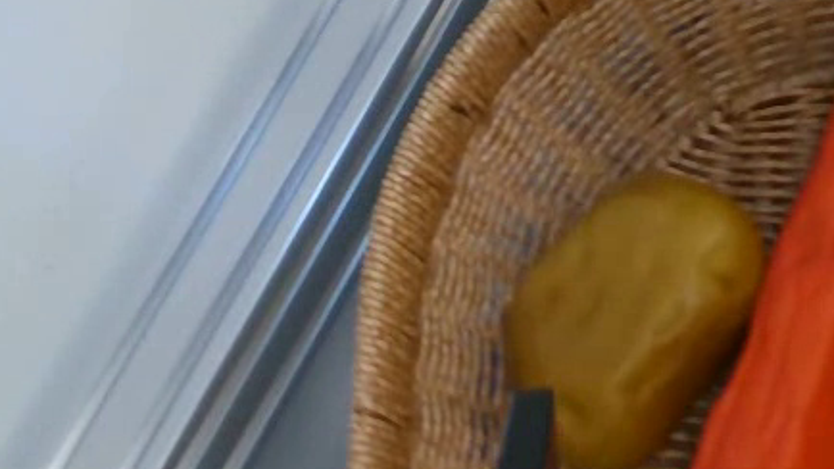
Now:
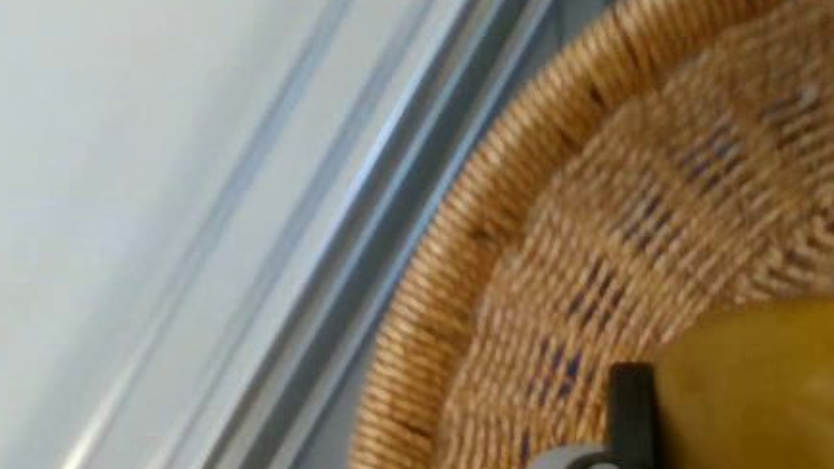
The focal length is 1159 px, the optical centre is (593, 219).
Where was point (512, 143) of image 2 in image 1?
[481, 39]
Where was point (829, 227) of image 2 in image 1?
[723, 118]
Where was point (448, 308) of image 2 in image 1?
[436, 163]
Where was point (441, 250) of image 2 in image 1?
[429, 117]
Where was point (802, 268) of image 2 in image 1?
[705, 149]
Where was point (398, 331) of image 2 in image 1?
[399, 175]
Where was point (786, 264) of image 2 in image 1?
[693, 147]
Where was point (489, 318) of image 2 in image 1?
[465, 178]
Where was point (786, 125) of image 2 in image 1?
[689, 42]
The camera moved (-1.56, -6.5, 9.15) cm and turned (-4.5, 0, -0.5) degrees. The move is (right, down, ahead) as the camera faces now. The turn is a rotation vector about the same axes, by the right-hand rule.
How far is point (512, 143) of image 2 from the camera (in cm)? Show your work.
Match in image 1: (481, 39)
Lens distortion: small
Without the rotation = (481, 39) rotated by (4.5, 0, 0.5) degrees = (481, -57)
Shift in y = -57 - 143 = -200 px
Pixels from centre = -57 - 219 = -276 px
Depth = (focal length * move down - pixels from centre * move ahead) / shift = (1159 * (-6.5) - (-276) * 9.15) / (-200) = (-7533.5 - (-2525.4)) / (-200) = -5008.1 / (-200) = 25.0 cm
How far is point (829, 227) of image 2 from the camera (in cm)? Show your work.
Match in image 1: (723, 118)
Lens distortion: small
Without the rotation = (723, 118) rotated by (4.5, 0, 0.5) degrees = (726, 27)
Shift in y = 27 - 227 = -200 px
Pixels from centre = 27 - 219 = -192 px
Depth = (focal length * move down - pixels from centre * move ahead) / shift = (1159 * (-6.5) - (-192) * 9.15) / (-200) = (-7533.5 - (-1756.8)) / (-200) = -5776.7 / (-200) = 28.9 cm
